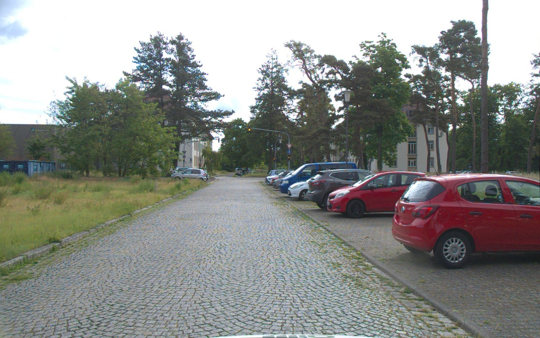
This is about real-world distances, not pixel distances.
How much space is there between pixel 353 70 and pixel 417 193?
45529 millimetres

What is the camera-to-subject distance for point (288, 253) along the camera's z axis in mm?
8387

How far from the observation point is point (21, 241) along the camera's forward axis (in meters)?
8.78

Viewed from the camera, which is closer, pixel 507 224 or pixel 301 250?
pixel 507 224

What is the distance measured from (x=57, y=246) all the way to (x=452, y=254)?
7520 millimetres

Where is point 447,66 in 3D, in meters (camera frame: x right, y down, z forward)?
(19.33, -10.61, 50.57)

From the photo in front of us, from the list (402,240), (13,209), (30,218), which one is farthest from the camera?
(13,209)

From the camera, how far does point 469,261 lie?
736 centimetres

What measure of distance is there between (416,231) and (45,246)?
7033 millimetres

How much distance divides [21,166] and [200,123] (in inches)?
1313

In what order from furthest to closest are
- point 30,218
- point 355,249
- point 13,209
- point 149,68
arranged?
point 149,68 > point 13,209 > point 30,218 > point 355,249

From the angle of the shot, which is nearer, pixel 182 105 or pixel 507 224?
pixel 507 224

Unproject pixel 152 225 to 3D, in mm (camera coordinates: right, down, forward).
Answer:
(-3397, 1571, 12665)

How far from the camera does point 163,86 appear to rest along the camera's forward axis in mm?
65751

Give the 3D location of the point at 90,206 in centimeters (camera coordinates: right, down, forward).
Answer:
(-686, 144, 1689)

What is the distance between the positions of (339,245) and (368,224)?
11.9ft

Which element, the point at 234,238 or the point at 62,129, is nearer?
the point at 234,238

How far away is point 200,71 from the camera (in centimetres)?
6937

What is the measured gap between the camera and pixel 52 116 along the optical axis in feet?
153

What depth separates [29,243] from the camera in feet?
28.6

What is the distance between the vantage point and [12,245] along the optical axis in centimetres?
832

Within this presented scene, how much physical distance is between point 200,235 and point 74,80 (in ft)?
136

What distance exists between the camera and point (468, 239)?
24.4 feet
